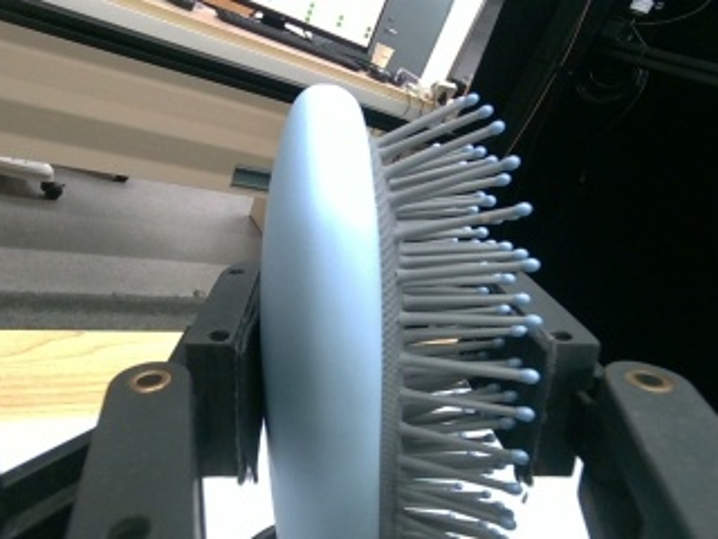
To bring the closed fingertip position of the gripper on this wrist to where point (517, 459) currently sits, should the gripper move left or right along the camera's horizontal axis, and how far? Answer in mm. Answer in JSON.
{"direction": "right", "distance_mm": 25}

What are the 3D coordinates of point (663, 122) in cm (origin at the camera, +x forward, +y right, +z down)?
(117.1, 69.4, -33.8)

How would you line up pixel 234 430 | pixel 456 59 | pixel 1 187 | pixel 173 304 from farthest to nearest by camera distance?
1. pixel 456 59
2. pixel 1 187
3. pixel 173 304
4. pixel 234 430

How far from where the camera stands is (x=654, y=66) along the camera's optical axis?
1.127 metres

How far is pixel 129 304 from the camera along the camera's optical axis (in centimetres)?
129.4

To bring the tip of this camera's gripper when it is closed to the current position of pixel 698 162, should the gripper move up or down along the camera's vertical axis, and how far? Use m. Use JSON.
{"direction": "up", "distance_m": 0.236}

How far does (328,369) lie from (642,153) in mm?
1356

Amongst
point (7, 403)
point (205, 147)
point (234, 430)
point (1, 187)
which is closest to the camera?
point (234, 430)

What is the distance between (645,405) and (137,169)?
1342mm

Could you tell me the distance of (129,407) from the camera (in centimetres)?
6.2

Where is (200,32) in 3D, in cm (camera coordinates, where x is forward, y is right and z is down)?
(104.0, -34.8, -52.1)

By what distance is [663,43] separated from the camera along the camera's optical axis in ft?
3.809

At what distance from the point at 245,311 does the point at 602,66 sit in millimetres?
1381

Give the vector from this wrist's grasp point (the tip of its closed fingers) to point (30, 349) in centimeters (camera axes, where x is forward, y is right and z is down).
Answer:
(18.4, -21.4, 4.4)

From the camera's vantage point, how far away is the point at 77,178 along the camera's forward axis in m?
1.737

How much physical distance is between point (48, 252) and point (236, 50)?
2.610 feet

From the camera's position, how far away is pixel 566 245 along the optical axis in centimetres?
135.5

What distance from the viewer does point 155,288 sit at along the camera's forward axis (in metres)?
1.392

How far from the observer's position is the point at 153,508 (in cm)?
4.8

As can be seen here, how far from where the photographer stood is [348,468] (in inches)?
2.79

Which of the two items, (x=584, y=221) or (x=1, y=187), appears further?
(x=1, y=187)

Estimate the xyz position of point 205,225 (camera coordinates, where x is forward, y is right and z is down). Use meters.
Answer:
(1.826, -0.591, -0.168)

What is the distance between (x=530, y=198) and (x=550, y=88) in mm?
292

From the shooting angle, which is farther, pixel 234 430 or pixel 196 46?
pixel 196 46

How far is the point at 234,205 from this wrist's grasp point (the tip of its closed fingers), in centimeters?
206.7

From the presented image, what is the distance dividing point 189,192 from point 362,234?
6.903ft

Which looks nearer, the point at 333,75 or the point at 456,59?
the point at 333,75
